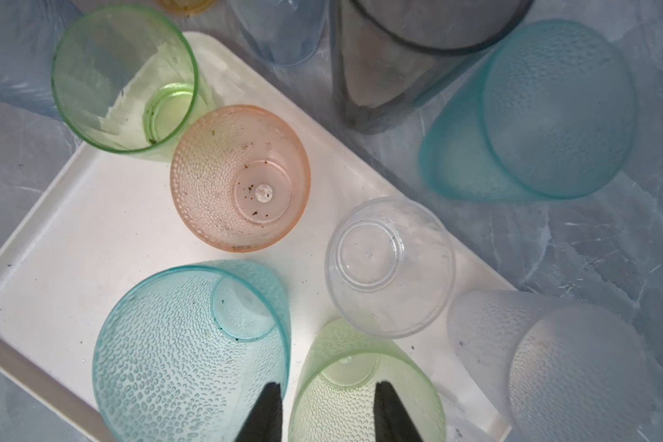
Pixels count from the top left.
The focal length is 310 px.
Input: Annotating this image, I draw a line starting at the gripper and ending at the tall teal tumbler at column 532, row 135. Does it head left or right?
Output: Right
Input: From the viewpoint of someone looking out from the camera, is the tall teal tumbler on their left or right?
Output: Right
